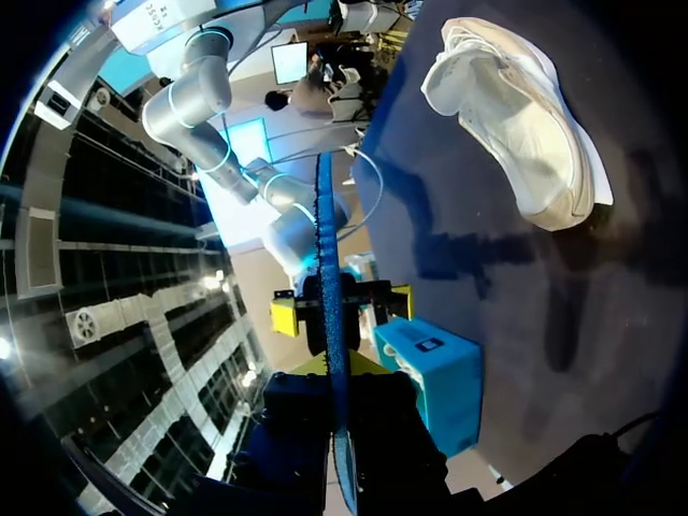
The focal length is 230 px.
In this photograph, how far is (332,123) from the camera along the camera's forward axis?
185.3 centimetres

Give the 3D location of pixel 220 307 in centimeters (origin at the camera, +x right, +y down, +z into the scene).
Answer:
(-350.9, 129.7, 584.5)

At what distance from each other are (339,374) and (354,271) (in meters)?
1.74

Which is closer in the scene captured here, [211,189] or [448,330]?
[448,330]

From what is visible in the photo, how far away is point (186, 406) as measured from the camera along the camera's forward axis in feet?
10.90

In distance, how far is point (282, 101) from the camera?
66.03 inches

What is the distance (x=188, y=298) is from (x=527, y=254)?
603.0 centimetres

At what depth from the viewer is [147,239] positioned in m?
3.56

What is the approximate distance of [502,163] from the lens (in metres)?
0.16

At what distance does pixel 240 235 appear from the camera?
6.401ft

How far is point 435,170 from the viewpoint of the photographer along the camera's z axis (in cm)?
40.0

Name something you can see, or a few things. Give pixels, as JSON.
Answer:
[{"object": "insole", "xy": [328, 321]}, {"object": "shoe", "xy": [516, 118]}]

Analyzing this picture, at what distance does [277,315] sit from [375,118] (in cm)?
64.7

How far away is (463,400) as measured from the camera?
0.35m

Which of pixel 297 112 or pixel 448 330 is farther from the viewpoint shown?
pixel 297 112

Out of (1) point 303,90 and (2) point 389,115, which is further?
(1) point 303,90

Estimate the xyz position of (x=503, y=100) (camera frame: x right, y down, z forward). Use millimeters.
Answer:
(180, -181, 154)

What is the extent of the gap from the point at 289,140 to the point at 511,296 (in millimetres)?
2075
